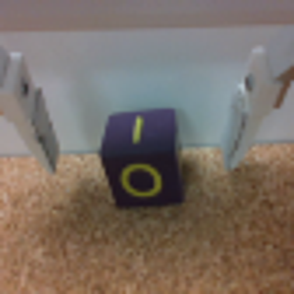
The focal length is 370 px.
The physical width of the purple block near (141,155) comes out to 3.3 centimetres.
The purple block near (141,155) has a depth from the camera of 16.3 centimetres.
